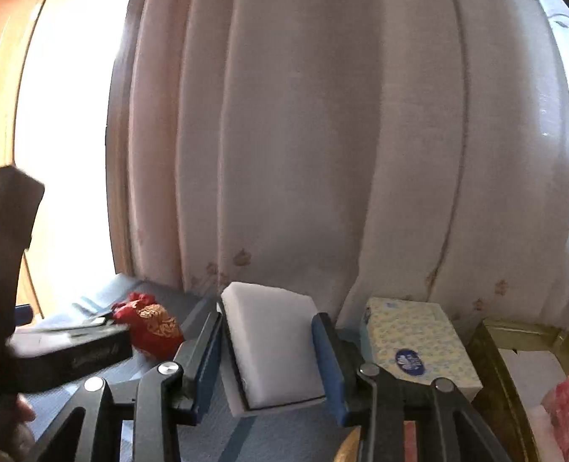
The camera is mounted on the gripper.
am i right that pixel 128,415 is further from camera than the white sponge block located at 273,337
no
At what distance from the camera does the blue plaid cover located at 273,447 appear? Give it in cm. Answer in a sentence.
The camera sees the blue plaid cover located at 273,447 at a depth of 13 cm.
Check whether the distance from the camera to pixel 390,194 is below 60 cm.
yes
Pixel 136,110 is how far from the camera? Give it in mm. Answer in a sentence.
In this image, the depth of pixel 136,110 is roughly 227 mm.
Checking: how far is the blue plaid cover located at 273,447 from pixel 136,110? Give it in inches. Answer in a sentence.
Between the blue plaid cover located at 273,447 and pixel 136,110, the distance is 13 in.
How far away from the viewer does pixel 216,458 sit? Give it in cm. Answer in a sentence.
Seen from the camera, pixel 216,458 lies at a depth of 11 cm.
